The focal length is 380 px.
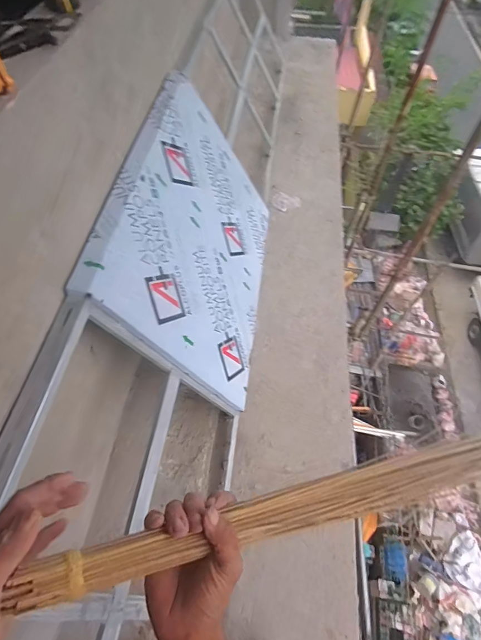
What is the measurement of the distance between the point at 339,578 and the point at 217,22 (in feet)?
8.524

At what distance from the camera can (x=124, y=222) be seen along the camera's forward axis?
1052 millimetres

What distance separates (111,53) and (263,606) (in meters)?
1.599

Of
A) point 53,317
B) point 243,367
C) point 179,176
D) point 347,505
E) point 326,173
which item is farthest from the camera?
point 326,173

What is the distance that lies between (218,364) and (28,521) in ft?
3.450

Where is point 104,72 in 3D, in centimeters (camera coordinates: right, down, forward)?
(-35.2, -64.3, 98.2)

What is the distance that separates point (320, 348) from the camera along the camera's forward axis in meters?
1.560

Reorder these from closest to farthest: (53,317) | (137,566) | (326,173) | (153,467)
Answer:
(137,566) → (53,317) → (153,467) → (326,173)

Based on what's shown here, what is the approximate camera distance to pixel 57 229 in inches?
36.90

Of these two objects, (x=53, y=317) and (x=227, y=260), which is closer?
(x=53, y=317)

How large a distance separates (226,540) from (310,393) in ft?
3.989

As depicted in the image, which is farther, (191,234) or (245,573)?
(191,234)

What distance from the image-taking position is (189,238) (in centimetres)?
133.0

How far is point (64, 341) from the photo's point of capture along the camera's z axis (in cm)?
87.0

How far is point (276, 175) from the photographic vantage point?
2.162 m

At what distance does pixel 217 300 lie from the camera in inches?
55.25

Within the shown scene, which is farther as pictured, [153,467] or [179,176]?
[179,176]

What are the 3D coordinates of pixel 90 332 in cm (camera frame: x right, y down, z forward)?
(-44.5, 3.6, 111.4)

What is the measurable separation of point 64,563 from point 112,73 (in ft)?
3.748

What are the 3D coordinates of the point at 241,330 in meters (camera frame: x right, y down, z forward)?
(0.003, 0.044, 1.516)

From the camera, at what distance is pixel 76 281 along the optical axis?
933mm

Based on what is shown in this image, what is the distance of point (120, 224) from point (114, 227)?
0.062 feet

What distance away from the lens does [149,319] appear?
42.93 inches
